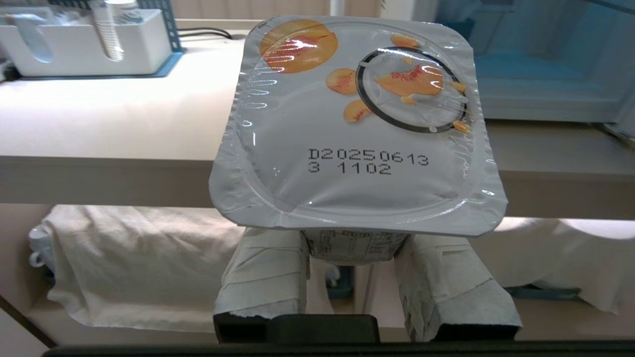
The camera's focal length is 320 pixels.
Question: Please tell me the depth of point 39,149 as seen from the camera. A rough figure will do. Say it as you would aloud.
Answer: Forty-seven centimetres

Question: distance the counter at 113,129 and point 91,242
A rough figure will do. Say it as you would aloud.
Answer: Forty-one centimetres

Question: Where along the depth axis is point 17,175, counting from the camera? A rough figure will do. Say it as you would aloud.
Answer: Forty-eight centimetres

Question: hey which is further back, point 91,242 or the counter at 113,129
Answer: Point 91,242

Question: Camera distance of point 52,209? A rough figure will do. Say it as you would aloud.
Answer: Eighty-three centimetres

